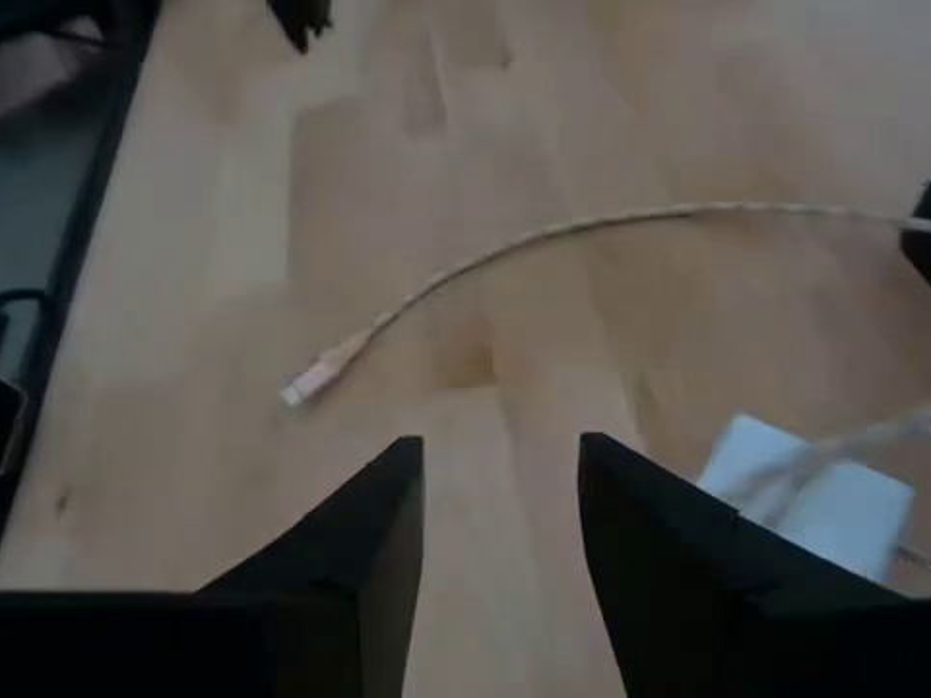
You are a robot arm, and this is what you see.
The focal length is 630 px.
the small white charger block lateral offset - Right 8.2 cm
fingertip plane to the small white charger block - 2.5 cm
